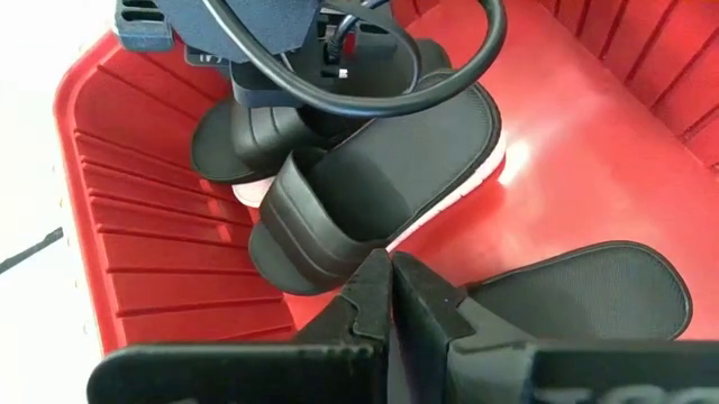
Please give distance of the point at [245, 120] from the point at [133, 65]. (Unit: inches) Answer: 4.2 inches
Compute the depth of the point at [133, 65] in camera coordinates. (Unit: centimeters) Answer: 31.1 centimeters
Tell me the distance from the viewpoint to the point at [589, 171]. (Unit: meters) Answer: 0.319 meters
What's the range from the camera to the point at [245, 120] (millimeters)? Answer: 318 millimeters
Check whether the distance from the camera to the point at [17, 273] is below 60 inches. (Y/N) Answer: N
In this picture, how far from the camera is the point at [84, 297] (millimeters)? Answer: 214 millimeters
